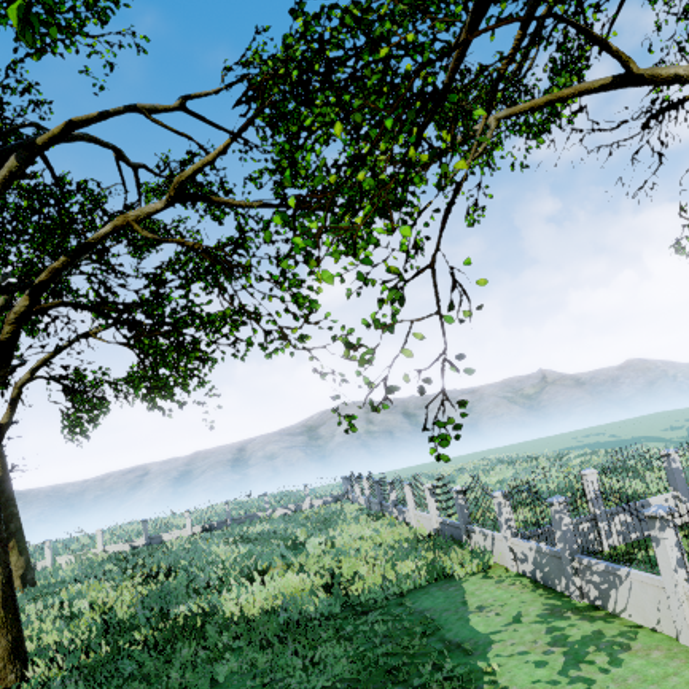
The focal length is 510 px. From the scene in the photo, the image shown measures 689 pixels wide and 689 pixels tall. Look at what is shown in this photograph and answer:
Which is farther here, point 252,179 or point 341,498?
point 341,498

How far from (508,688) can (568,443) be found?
57886mm

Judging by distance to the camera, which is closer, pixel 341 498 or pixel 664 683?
pixel 664 683

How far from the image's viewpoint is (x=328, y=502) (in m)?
41.4

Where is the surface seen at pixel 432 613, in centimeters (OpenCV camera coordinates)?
(226, 684, 1249)

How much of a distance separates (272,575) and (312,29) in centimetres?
1754

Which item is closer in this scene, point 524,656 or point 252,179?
point 524,656

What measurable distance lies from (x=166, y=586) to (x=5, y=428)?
1757cm

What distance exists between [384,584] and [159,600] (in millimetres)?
9457

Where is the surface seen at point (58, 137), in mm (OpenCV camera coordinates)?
(-8999, -6504, 17135)

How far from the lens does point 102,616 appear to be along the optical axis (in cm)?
1771

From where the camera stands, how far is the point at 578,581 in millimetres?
11472

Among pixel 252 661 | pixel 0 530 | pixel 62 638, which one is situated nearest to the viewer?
pixel 252 661

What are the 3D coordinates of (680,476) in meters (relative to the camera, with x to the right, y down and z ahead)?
(11.18, 4.42, 15.99)

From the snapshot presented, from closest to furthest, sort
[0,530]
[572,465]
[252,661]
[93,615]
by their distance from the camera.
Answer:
[252,661] < [0,530] < [93,615] < [572,465]

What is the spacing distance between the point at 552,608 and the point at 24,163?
19166 millimetres

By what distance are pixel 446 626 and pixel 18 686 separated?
11.2 meters

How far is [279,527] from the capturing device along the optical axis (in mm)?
33161

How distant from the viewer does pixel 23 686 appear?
12.5 metres

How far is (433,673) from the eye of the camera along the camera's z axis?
931 cm

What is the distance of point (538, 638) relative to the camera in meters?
9.78

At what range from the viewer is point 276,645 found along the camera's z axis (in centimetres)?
1221

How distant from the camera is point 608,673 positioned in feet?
26.1
